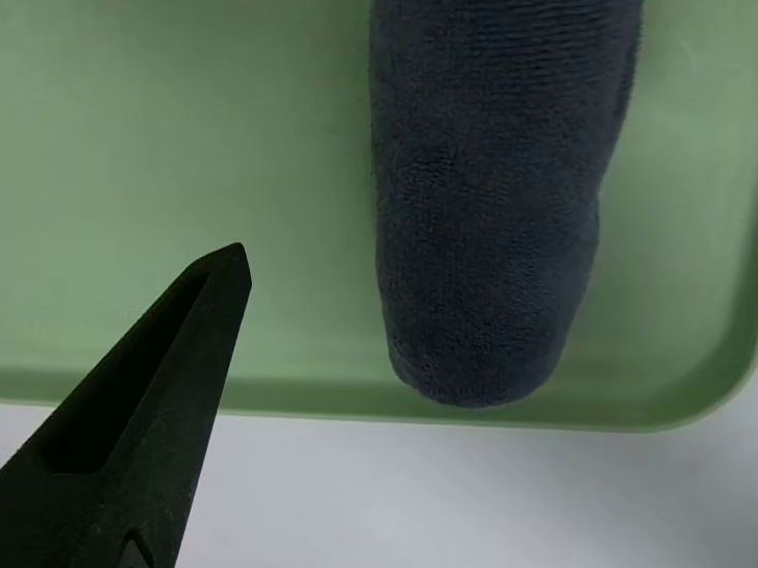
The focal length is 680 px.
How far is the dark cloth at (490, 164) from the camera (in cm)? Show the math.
Physical size ≈ 5.2 cm
Opposite edges: (373, 164), (608, 164)
Apparent size = 608 - 373 = 235 px
Distance = focal length · physical size / apparent size = 680 · 5.2 / 235 = 15.0 cm
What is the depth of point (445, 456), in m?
0.25
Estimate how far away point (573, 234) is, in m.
0.15
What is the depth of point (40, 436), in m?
0.08
